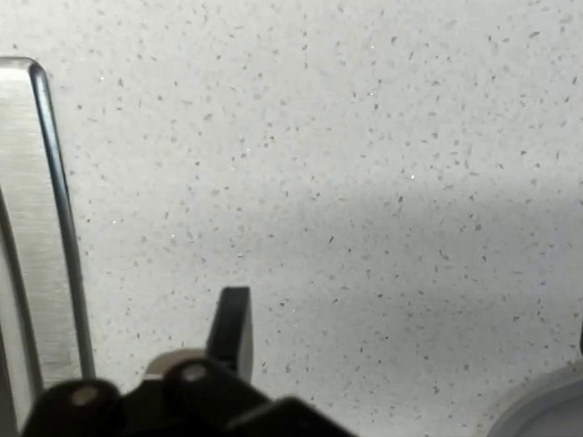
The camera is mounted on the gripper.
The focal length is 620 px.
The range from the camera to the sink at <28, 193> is 32 cm.
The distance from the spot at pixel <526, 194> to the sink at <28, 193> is 25 cm.
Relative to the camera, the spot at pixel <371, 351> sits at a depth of 33 cm.
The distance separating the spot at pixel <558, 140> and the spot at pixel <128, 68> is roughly 21 cm.
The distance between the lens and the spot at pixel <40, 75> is 31 cm.
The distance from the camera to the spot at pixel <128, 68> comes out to 30 cm.
